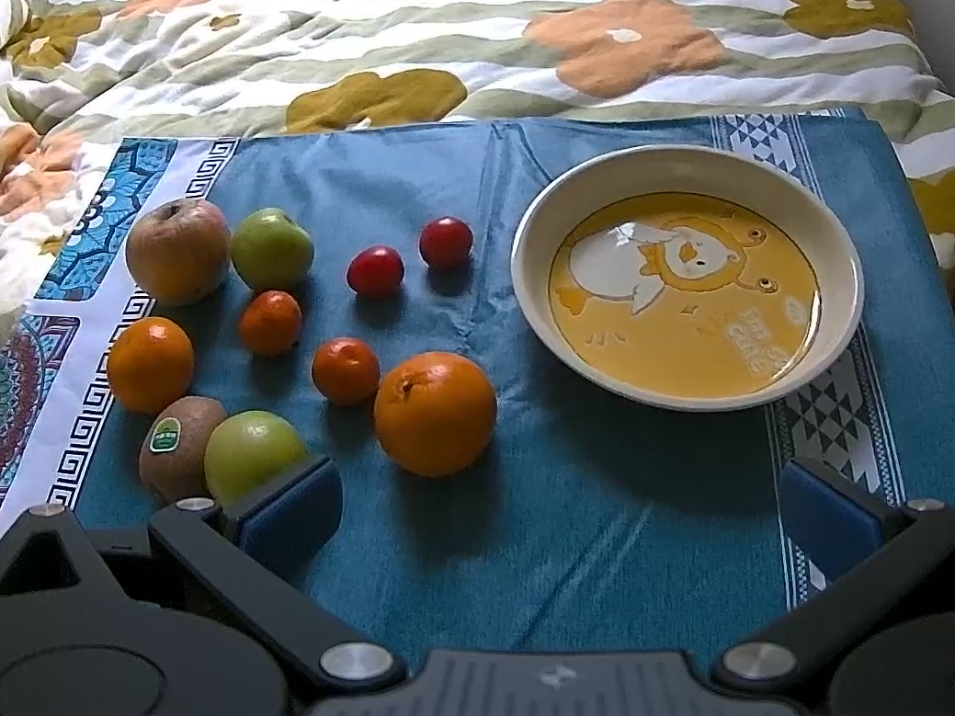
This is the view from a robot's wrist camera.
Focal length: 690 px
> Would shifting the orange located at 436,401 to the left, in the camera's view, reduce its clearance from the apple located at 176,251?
Yes.
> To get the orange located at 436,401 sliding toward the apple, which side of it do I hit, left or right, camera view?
Right.
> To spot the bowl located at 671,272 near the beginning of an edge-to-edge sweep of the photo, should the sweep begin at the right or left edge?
Right.
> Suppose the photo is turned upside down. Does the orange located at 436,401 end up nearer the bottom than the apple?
No.
